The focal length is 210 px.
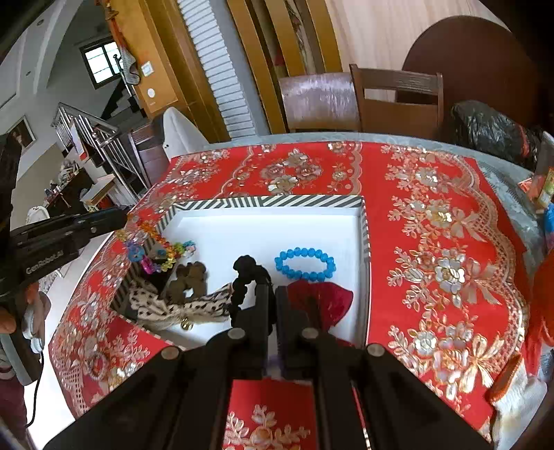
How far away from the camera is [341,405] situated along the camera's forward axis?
43mm

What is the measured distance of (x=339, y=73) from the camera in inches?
24.81

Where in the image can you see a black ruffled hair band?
(242,277)

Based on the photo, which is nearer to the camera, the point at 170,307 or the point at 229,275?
the point at 170,307

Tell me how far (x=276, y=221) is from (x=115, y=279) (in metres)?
0.330

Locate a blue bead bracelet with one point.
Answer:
(305, 263)

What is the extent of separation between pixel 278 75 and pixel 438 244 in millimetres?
1074

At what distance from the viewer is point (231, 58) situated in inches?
30.55

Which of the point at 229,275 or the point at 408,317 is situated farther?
the point at 229,275

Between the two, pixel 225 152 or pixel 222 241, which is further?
pixel 225 152

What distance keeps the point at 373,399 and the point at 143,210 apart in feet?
1.895

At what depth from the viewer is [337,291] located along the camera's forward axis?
0.652 ft

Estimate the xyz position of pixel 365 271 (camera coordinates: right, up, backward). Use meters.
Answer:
(0.102, -0.036, -0.202)

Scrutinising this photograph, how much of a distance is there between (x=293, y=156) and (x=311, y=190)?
0.143m

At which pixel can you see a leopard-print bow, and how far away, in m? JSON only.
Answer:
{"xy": [180, 309], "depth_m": 0.230}

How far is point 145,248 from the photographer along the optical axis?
0.317 metres

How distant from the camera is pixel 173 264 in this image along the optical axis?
12.02 inches

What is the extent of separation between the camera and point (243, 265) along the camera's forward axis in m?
0.156

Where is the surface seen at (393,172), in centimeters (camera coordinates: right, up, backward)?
(23.3, 11.9, -33.0)

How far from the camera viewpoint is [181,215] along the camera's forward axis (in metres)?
0.386
